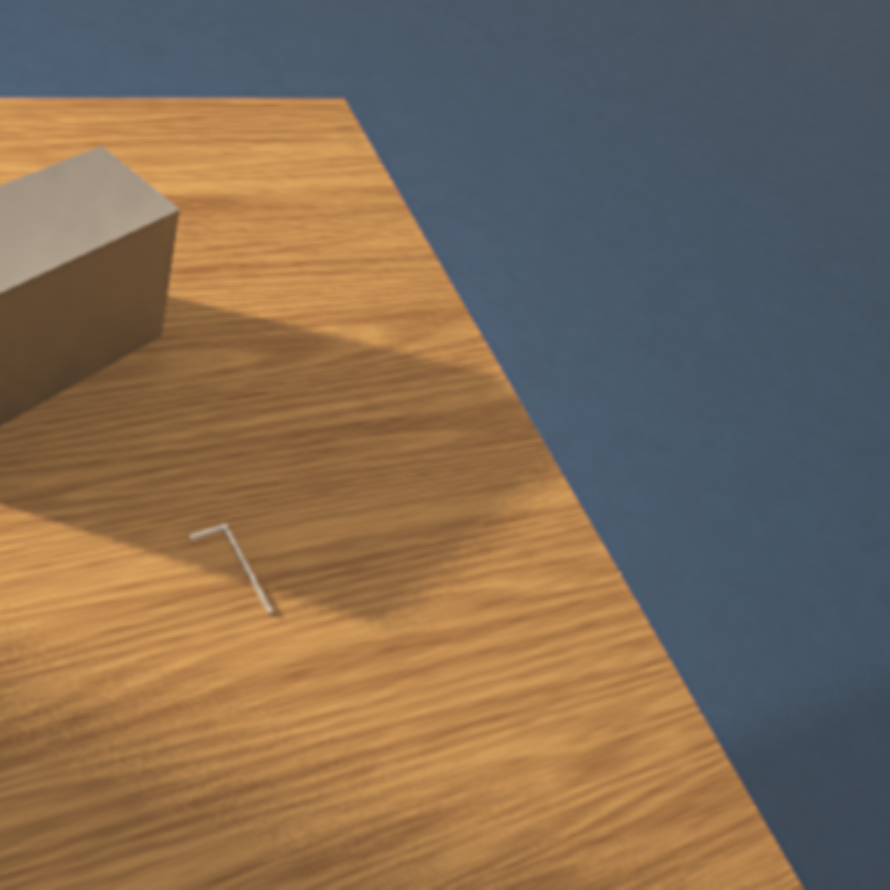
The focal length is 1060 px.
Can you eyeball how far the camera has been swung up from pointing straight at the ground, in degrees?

43

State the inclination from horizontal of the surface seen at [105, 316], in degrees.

90

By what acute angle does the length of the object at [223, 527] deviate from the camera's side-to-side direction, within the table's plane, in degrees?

58

